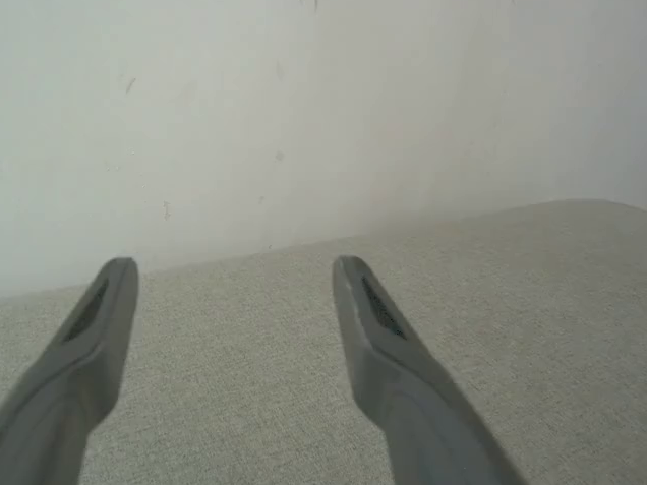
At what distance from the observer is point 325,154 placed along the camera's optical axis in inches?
21.66

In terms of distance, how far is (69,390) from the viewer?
0.070 meters

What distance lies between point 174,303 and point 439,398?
0.291 m

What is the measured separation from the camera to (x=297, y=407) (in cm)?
26.8

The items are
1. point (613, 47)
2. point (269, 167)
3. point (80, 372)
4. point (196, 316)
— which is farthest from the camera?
point (613, 47)

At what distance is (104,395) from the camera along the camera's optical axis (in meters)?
0.079

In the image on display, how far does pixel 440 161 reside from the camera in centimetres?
64.5

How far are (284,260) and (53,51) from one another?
0.252 m

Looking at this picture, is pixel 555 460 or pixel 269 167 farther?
pixel 269 167

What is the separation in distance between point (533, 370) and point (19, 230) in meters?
0.418

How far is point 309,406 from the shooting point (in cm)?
27.0

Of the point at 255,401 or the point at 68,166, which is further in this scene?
the point at 68,166

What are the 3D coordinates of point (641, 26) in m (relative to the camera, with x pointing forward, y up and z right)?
(0.704, 0.292, 0.428)

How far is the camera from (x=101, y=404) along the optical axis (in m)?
0.078

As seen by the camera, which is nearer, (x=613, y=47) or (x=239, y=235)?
(x=239, y=235)

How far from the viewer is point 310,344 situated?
0.312 metres

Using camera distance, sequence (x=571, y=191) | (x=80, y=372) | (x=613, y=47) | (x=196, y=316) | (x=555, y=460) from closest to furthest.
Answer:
(x=80, y=372) < (x=555, y=460) < (x=196, y=316) < (x=613, y=47) < (x=571, y=191)

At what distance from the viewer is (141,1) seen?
1.244ft

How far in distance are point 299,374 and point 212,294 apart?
0.323 ft

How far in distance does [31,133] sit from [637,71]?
794 mm

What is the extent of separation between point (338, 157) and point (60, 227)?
11.78 inches

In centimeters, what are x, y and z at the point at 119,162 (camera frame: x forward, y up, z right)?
(43.7, 7.3, -18.8)

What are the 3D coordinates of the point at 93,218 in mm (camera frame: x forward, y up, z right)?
(452, 22, -219)
